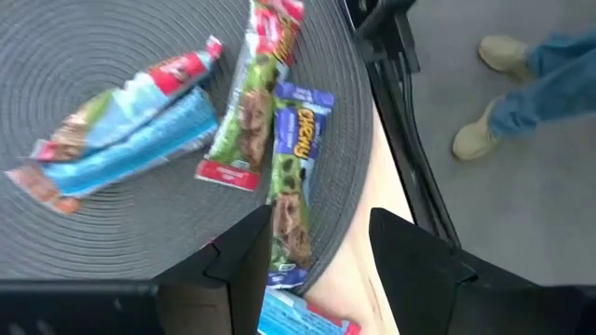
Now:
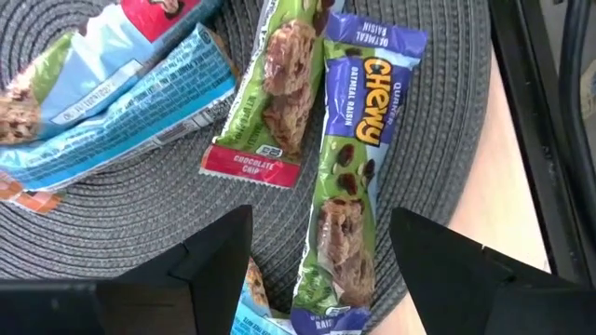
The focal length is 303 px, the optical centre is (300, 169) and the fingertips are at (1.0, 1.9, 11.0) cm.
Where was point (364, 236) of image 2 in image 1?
[301, 215]
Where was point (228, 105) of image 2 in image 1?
[212, 135]
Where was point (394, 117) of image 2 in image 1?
[317, 143]
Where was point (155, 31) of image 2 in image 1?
[170, 90]
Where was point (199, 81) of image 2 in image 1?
[196, 120]
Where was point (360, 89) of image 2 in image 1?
[295, 126]
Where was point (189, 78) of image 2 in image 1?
[190, 118]
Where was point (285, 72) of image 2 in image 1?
[251, 115]
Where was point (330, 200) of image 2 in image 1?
[279, 193]
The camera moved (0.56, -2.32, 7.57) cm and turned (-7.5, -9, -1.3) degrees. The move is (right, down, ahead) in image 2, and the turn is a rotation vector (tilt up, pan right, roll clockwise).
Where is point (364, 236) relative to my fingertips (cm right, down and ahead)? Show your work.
In image 1: (301, 215)
Lens distortion: small
Without the rotation = (301, 215) rotated by (7.5, 9, 1.3) degrees = (348, 176)
Shift in y = 176 − 236 = -60 px
Pixels from centre = 176 − 169 = 7 px
Depth = (focal length × move down − pixels from centre × move ahead) / shift = (303 × (-2.32) − 7 × 7.57) / (-60) = (-702.96 − 52.99) / (-60) = -755.95 / (-60) = 12.6 cm
Right of the camera = (x − centre x) × depth / focal length = (364 − 300) × 12.6 / 303 = 2.7 cm
Down from the camera = (y − centre y) × depth / focal length = (236 − 169) × 12.6 / 303 = 2.8 cm
Offset = (right, down, depth) − fingertips = (2.7, 2.8, 12.6) − (1.0, 1.9, 11.0) = (1.7, 0.9, 1.6) cm
Between the fingers? maybe
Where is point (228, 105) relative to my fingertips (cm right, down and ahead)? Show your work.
In image 1: (212, 135)
Lens distortion: small
Without the rotation = (212, 135) rotated by (7.5, 9, 1.3) degrees = (262, 94)
Shift in x = 262 − 228 = 34 px
Pixels from centre = 262 − 300 = -38 px
Depth = (focal length × move right − pixels from centre × move ahead) / shift = (303 × 0.56 − (-38) × 7.57) / 34 = (169.68 − (-287.66)) / 34 = 457.34 / 34 = 13.5 cm
Right of the camera = (x − centre x) × depth / focal length = (228 − 300) × 13.5 / 303 = -3.2 cm
Down from the camera = (y − centre y) × depth / focal length = (105 − 169) × 13.5 / 303 = -2.9 cm
Offset = (right, down, depth) − fingertips = (-3.2, -2.9, 13.5) − (1.0, 1.9, 11.0) = (-4.2, -4.8, 2.5) cm
Between the fingers? no
